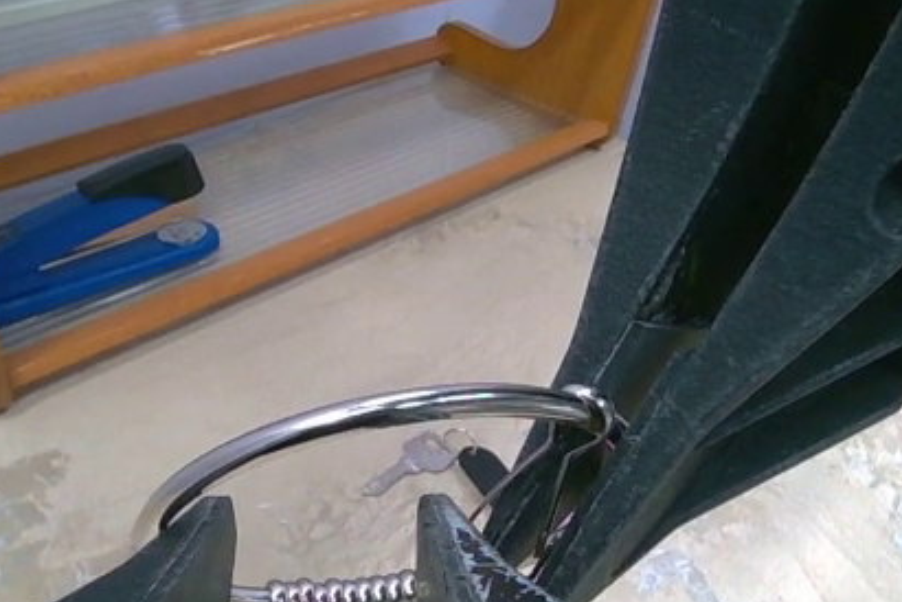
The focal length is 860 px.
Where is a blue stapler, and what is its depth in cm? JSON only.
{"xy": [119, 231], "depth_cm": 46.7}
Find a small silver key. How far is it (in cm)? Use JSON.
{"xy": [431, 453], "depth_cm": 42.0}
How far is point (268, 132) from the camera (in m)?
0.632
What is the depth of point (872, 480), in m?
0.434
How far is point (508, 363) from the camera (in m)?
0.474
